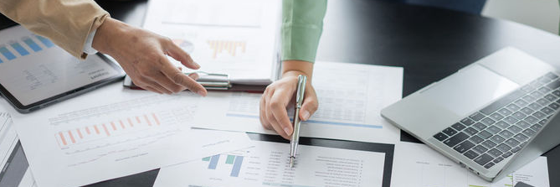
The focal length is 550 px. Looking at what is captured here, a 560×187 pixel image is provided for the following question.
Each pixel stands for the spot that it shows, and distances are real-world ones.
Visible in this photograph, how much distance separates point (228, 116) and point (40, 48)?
0.49m

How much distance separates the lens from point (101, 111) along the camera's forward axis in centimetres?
111

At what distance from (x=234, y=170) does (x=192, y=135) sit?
0.13 m

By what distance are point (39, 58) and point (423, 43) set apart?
88 centimetres

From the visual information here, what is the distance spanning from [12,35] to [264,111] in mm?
660

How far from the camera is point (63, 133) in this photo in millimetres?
1057

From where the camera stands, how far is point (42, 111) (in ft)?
3.66

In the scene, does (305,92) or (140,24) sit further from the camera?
(140,24)

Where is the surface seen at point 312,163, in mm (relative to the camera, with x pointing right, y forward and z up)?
(59, 990, -126)

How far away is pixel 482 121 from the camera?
1063mm

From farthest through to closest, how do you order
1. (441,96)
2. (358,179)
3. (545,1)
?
1. (545,1)
2. (441,96)
3. (358,179)

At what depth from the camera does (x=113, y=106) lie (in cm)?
113

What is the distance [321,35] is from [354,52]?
105 mm

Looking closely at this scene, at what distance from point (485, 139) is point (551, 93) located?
24cm

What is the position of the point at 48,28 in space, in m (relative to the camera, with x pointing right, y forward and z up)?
(-0.46, 1.11, 0.13)

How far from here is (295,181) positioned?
952 mm

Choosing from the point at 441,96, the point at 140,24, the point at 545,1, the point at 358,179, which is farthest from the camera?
the point at 545,1

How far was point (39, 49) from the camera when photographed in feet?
4.16

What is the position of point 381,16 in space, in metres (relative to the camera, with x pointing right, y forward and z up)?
(0.26, 1.41, 0.20)

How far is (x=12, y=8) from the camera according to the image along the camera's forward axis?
3.64 feet

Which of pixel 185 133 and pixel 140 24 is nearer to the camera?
pixel 185 133

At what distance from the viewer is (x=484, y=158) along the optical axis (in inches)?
38.3

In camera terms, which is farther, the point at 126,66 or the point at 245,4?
the point at 245,4
